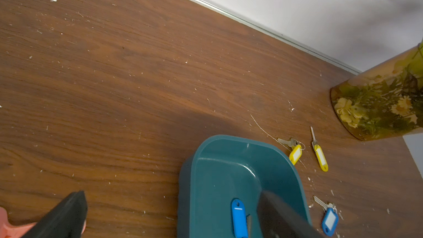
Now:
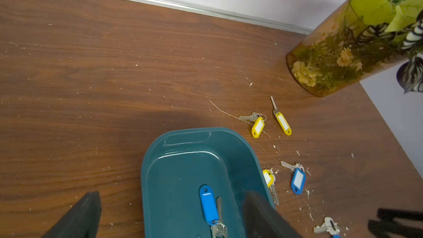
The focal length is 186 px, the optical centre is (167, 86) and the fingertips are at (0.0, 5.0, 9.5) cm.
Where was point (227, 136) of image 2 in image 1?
[273, 155]
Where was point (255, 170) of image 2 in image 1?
[298, 196]
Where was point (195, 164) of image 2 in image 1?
[231, 176]
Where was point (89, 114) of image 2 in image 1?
[137, 98]
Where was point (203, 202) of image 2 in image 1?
[234, 216]
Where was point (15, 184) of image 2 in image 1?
[63, 146]
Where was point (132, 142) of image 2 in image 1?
[173, 136]
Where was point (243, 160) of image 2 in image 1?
[283, 184]
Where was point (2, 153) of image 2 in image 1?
[56, 114]
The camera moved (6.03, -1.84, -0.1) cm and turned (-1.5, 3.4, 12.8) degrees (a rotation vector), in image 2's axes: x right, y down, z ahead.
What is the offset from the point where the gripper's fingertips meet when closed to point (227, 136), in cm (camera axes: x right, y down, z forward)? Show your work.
In image 1: (273, 155)
Lens distortion: small
With the camera's turn undone = (273, 155) rotated by (1.5, -3.4, -12.8) degrees = (270, 125)
Parallax in x = 270 - 227 = 43 px
Pixels from centre = 270 - 167 = 103 px
Depth = (focal length × move right - pixels from centre × move ahead) / parallax = (186 × 6.03 - 103 × (-0.1)) / 43 = (1121.58 - (-10.3)) / 43 = 1131.88 / 43 = 26.3 cm
Right of the camera ≈ 8.4 cm
Down from the camera ≈ 6.6 cm
Offset = (right, down, depth) - fingertips = (8.4, 6.6, 26.3) - (0.0, 5.0, 9.5) = (8.4, 1.6, 16.8) cm
Between the fingers? no
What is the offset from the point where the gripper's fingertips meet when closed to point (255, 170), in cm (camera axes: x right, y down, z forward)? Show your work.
In image 1: (298, 196)
Lens distortion: small
With the camera's turn undone = (298, 196) rotated by (1.5, -3.4, -12.8) degrees = (300, 157)
Parallax in x = 300 - 255 = 45 px
Pixels from centre = 300 - 167 = 133 px
Depth = (focal length × move right - pixels from centre × move ahead) / parallax = (186 × 6.03 - 133 × (-0.1)) / 45 = (1121.58 - (-13.3)) / 45 = 1134.88 / 45 = 25.2 cm
Right of the camera ≈ 11.9 cm
Down from the camera ≈ 10.6 cm
Offset = (right, down, depth) - fingertips = (11.9, 10.6, 25.2) - (0.0, 5.0, 9.5) = (11.9, 5.6, 15.7) cm
Between the fingers? no
